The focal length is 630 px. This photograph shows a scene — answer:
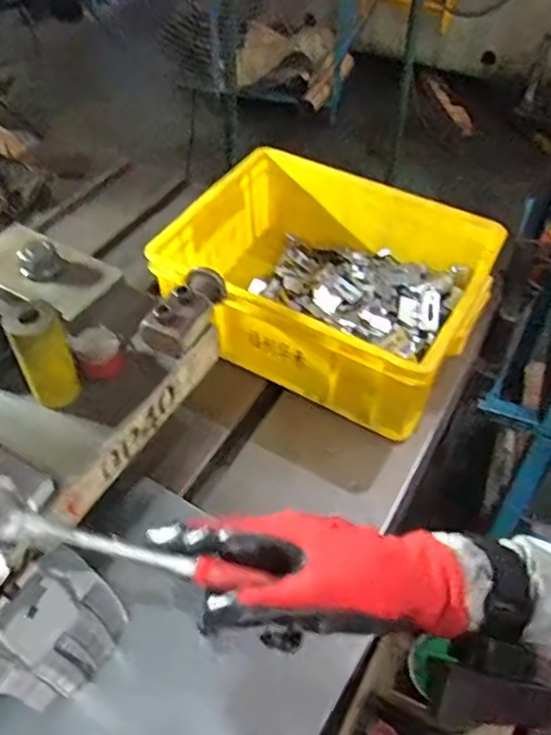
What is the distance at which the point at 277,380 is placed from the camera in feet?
2.380

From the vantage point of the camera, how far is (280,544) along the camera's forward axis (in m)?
0.370

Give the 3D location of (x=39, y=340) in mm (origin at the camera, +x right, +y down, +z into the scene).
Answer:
(-187, -22, 497)

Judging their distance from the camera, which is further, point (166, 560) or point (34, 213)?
point (34, 213)

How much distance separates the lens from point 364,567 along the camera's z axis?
35.9 centimetres

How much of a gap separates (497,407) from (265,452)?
1.842 feet

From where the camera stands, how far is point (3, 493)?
37.8 centimetres

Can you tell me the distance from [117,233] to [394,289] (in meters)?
0.474

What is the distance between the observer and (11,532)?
36.7cm

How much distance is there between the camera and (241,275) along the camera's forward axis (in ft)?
2.857

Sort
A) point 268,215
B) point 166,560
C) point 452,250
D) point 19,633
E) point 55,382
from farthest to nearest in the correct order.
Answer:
point 268,215, point 452,250, point 55,382, point 19,633, point 166,560

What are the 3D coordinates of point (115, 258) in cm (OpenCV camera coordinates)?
(-26.1, -17.9, 101.5)

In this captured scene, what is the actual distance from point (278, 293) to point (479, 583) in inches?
19.44

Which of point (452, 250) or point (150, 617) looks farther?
point (452, 250)

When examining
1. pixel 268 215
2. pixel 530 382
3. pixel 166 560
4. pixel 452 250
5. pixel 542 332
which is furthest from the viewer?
pixel 530 382

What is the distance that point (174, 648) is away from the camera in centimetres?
54.8

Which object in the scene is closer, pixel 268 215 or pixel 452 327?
pixel 452 327

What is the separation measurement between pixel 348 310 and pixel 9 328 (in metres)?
0.378

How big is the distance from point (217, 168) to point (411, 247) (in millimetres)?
1890

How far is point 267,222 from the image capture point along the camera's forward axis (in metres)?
0.881

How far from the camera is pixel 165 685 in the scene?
53.2cm

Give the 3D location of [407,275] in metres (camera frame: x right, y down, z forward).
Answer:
(0.162, -0.114, 0.764)

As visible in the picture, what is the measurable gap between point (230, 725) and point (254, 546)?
0.241m
